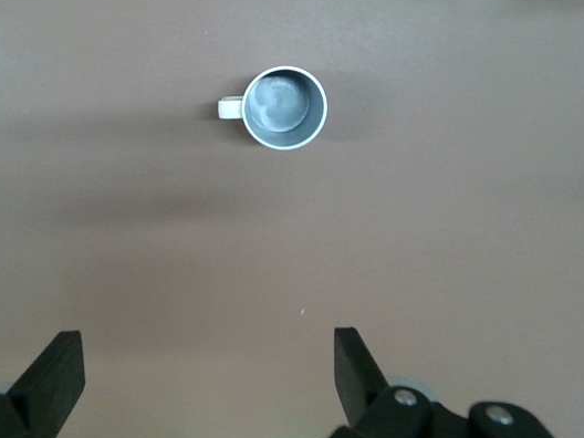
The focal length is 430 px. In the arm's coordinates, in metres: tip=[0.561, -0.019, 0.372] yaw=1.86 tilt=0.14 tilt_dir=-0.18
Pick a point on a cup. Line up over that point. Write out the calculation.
Cup: pixel (281, 108)
Where the gripper would land: (244, 156)
Gap right in the image ≈ 0.044 m
Gap up in the image ≈ 0.059 m
Image right, in the arm's axes = (cos(yaw), sin(yaw)) = (cos(1.86), sin(1.86)) = (-0.285, 0.958)
Image up, in the arm's axes = (-sin(yaw), cos(yaw)) = (-0.958, -0.285)
Move = gap right × image right + gap up × image up = 0.044 × (-0.285, 0.958) + 0.059 × (-0.958, -0.285) = (-0.069, 0.025) m
Goal = tip + move = (0.561, -0.019) + (-0.069, 0.025) = (0.492, 0.006) m
Distance to move = √((-0.069)² + 0.025²) = 0.073 m
Lined up to begin with (within 0.02 m)? 0.073 ≥ 0.02, so no
